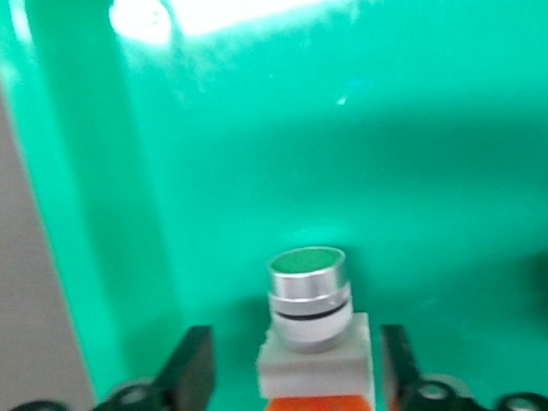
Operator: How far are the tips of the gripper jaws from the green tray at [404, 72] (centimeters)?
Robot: About 10.5 centimeters straight-line.
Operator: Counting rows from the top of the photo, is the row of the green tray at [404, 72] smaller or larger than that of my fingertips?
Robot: The row number is smaller for the green tray at [404, 72].
